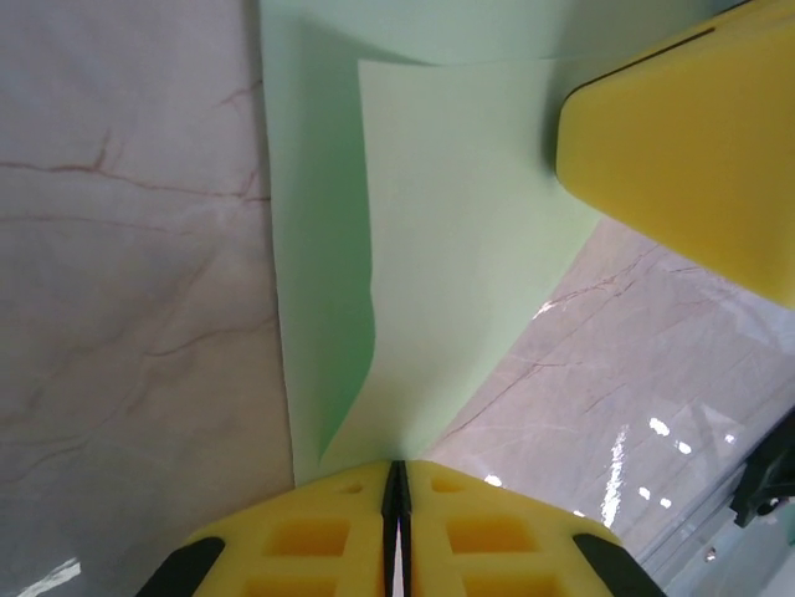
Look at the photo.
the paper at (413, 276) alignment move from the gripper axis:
0 cm right, 4 cm up.
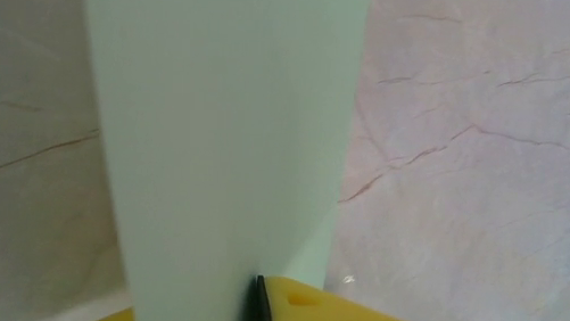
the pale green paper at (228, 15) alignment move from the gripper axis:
0 cm left, 5 cm up.
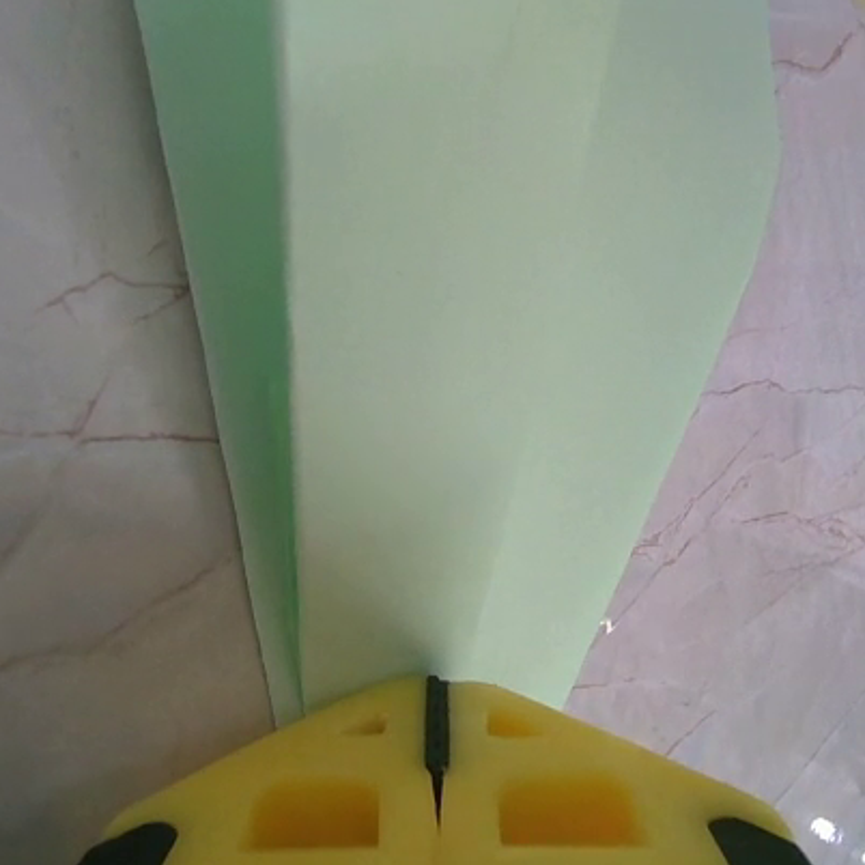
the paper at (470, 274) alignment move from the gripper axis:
0 cm right, 5 cm up.
